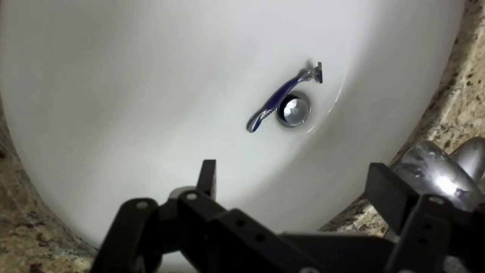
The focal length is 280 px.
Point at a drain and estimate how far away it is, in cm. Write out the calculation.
Location: (293, 108)
Opposite edges: (280, 123), (307, 97)
Apparent size = sqrt((307 - 280)^2 + (123 - 97)^2) = 37 px
True size ≈ 5.2 cm
Depth = focal length * true size / apparent size = 280 * 5.2 / 37 = 39.4 cm
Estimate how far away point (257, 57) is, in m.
0.340
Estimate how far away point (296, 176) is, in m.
0.396
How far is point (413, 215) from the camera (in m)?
0.099
